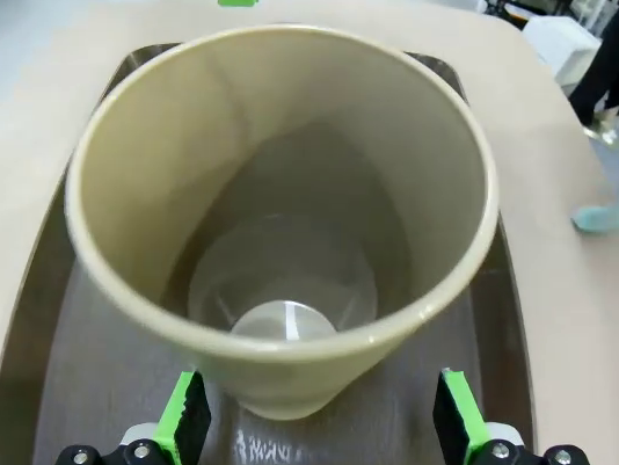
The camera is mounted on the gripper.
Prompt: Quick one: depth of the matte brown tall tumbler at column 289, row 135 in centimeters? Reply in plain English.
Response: Depth: 11.9 cm.

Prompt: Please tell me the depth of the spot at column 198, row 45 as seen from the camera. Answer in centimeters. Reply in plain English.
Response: Roughly 9.3 cm.

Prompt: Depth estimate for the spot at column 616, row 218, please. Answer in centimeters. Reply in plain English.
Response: 25.9 cm from the camera.

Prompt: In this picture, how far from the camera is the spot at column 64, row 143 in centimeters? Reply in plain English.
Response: Roughly 30.2 cm from the viewpoint.

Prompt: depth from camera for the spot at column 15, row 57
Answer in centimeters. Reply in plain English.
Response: 184.6 cm from the camera.

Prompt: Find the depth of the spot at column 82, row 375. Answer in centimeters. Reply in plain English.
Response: About 19.8 cm from the camera.

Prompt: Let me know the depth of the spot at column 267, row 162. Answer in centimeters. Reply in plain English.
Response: Close to 12.6 cm.

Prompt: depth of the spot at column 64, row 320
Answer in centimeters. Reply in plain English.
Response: It's 21.5 cm away.

